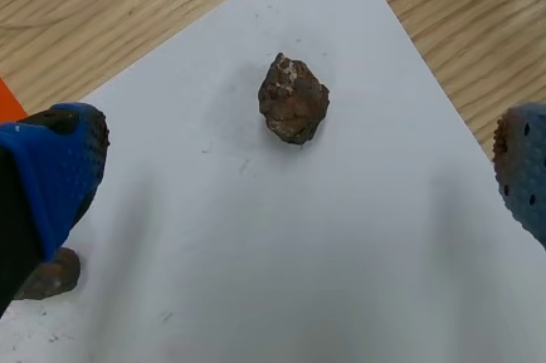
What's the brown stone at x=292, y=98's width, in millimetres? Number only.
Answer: 22
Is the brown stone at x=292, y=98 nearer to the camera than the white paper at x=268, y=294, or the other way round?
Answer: brown stone
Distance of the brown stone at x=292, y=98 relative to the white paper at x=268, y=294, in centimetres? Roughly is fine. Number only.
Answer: 7
